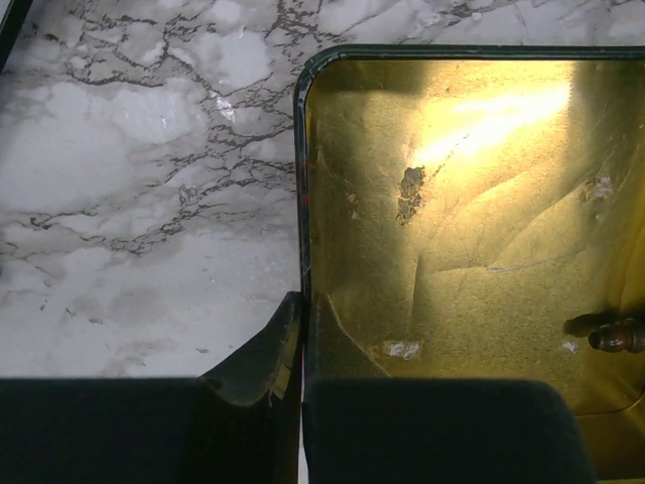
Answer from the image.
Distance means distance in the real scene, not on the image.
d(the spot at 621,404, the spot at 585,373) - 2.6 centimetres.
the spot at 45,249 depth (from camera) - 20.5 centimetres.
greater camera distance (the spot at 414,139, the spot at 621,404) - The spot at 621,404.
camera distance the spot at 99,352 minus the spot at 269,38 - 4.6 centimetres.
